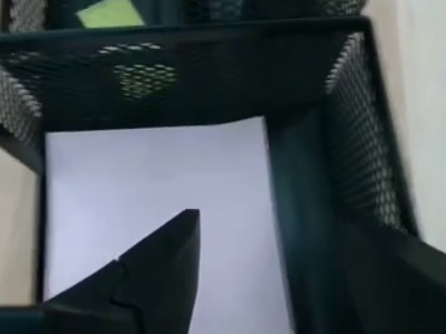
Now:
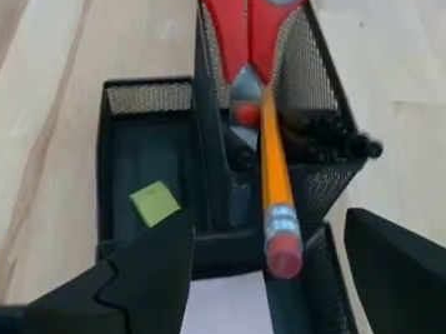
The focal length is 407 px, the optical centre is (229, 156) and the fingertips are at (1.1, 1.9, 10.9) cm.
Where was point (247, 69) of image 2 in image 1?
out of view
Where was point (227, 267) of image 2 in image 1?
[212, 106]
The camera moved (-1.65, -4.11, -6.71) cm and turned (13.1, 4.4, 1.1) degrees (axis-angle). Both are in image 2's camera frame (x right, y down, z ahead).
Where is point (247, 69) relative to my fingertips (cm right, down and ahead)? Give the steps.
In image 1: out of view, so can't triangulate
Depth ~ 16.6 cm
Right of the camera = (x - centre x) * depth / focal length = (247 - 229) * 16.6 / 407 = 0.7 cm
Down from the camera = (y - centre y) * depth / focal length = (69 - 156) * 16.6 / 407 = -3.5 cm
Offset = (right, down, depth) - fingertips = (0.7, -3.5, 16.6) - (1.1, 1.9, 10.9) = (-0.4, -5.4, 5.7) cm
Between the fingers? no
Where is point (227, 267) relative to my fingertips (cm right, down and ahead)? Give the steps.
In image 1: (212, 106)
Lens distortion: small
Corrected for the turn = (212, 106) rotated by (-13.1, -4.4, -1.1) degrees = (180, 200)
Parallax in y = 200 - 267 = -67 px
Pixels from centre = 200 - 156 = 44 px
Depth = (focal length * move down - pixels from centre * move ahead) / parallax = (407 * (-4.11) - 44 * (-6.71)) / (-67) = (-1672.77 - (-295.24)) / (-67) = -1377.53 / (-67) = 20.6 cm
Right of the camera = (x - centre x) * depth / focal length = (227 - 229) * 20.6 / 407 = -0.1 cm
Down from the camera = (y - centre y) * depth / focal length = (267 - 156) * 20.6 / 407 = 5.6 cm
Offset = (right, down, depth) - fingertips = (-0.1, 5.6, 20.6) - (1.1, 1.9, 10.9) = (-1.2, 3.7, 9.7) cm
Between the fingers? no
